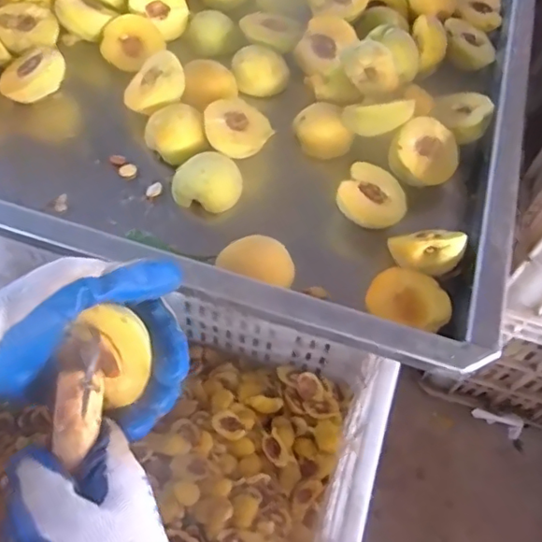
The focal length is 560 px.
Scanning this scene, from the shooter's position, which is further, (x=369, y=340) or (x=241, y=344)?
(x=241, y=344)

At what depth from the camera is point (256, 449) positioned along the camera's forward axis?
66.0 cm

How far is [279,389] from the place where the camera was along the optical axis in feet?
2.353

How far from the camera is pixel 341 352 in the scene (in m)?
0.676

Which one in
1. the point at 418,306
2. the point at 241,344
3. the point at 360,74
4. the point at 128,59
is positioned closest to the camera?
the point at 418,306

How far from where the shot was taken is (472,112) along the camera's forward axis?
52.1 centimetres

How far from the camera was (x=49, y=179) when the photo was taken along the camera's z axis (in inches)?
19.72

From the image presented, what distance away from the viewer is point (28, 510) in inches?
9.91

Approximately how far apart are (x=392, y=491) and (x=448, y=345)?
1.555 feet

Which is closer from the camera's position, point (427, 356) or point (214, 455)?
point (427, 356)

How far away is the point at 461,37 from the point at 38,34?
43.7cm

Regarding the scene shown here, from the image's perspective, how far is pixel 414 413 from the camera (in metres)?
0.866

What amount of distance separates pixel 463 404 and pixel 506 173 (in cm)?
46.1

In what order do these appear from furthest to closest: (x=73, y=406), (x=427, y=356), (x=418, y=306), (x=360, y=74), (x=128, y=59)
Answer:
(x=128, y=59)
(x=360, y=74)
(x=418, y=306)
(x=427, y=356)
(x=73, y=406)

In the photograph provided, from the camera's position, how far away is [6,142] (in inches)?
20.49

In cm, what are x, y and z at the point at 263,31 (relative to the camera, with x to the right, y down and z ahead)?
(-0.8, -24.7, 57.8)

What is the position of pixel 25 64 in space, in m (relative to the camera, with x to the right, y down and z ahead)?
(-0.231, -0.194, 0.529)

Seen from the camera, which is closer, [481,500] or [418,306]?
[418,306]

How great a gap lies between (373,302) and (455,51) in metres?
0.331

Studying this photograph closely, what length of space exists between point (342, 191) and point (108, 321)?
0.797 ft

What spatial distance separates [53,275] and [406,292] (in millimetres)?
250

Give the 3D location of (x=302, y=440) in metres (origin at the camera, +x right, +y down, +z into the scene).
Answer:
(0.038, 0.208, 0.690)

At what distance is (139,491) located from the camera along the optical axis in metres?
0.274
